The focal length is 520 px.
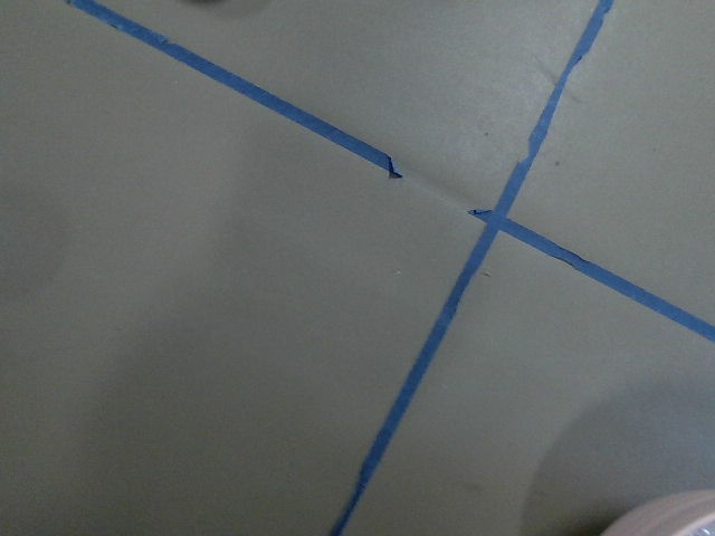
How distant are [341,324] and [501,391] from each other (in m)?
0.119

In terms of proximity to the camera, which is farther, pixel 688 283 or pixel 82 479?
pixel 688 283

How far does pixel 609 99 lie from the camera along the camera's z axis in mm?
375

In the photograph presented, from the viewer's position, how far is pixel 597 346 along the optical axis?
36.0 cm

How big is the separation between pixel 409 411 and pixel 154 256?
7.89 inches

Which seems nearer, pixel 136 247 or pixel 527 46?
pixel 136 247

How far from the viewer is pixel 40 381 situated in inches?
13.19

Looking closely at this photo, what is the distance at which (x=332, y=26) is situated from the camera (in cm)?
36.6

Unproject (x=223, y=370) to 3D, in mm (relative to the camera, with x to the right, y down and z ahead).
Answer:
(-90, 69, 343)

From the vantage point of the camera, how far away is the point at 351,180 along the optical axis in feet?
1.176

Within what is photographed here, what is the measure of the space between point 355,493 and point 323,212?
18.9cm

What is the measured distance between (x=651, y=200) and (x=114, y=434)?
0.403 metres

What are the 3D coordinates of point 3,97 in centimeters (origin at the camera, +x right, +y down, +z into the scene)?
(-24.0, -11.4, 34.8)

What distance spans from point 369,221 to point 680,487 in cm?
28.4

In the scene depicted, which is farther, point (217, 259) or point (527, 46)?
point (527, 46)

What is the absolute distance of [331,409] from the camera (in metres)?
0.346

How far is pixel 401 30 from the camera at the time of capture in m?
0.369

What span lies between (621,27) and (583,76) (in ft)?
0.162

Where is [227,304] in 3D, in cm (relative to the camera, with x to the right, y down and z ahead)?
(-8.8, 2.6, 34.7)

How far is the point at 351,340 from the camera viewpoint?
35.0cm

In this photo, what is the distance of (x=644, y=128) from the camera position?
37.5 centimetres
